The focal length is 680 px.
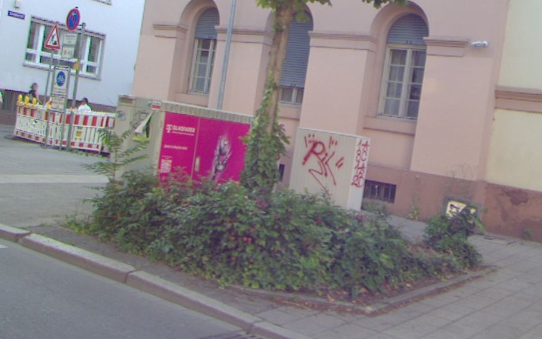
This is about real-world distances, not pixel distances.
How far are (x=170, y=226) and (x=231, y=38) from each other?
338 inches

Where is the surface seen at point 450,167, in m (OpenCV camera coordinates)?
(3.23, -0.03, 11.91)

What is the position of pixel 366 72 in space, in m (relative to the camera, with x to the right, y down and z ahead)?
(1.89, -1.83, 13.18)

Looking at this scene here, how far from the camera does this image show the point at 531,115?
11.4 m

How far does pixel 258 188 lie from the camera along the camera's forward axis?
290 inches

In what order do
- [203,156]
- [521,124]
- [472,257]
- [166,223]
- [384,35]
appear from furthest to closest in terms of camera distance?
[384,35], [521,124], [203,156], [472,257], [166,223]

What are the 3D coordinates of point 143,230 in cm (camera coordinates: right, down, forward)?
(-128, 60, 730)

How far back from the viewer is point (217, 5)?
15.7m

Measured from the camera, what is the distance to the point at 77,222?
8.47m

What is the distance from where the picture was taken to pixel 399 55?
44.4 ft

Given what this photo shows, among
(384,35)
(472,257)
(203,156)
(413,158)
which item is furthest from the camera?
(384,35)

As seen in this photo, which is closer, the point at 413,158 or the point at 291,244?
the point at 291,244

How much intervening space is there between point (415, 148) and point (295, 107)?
3.31 m

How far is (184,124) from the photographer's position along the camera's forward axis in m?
8.97

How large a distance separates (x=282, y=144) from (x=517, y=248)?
504 centimetres

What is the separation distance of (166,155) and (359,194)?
299cm

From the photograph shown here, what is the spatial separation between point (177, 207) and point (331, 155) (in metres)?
3.60

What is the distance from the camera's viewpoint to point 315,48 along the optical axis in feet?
45.5

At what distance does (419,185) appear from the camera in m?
12.2

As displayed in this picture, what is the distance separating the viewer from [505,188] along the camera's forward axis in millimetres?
11623

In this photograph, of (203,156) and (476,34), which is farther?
(476,34)

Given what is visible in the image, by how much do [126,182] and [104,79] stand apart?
71.8ft
